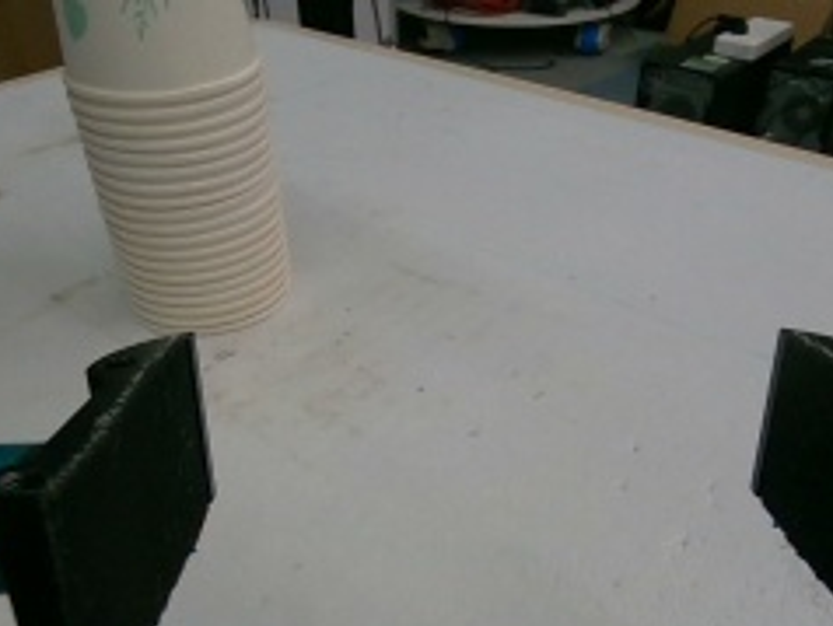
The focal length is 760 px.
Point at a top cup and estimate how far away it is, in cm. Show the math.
Pixel: (141, 43)
Edge pixels: (64, 47), (253, 47)
Span in the image = 253 − 64 = 189 px
Real span ≈ 6.3 cm
Distance = focal length × real span ÷ span in the image = 760 × 6.3 ÷ 189 = 25.3 cm
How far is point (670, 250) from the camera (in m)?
0.367
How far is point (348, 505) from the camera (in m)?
0.246
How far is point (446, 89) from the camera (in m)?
0.554
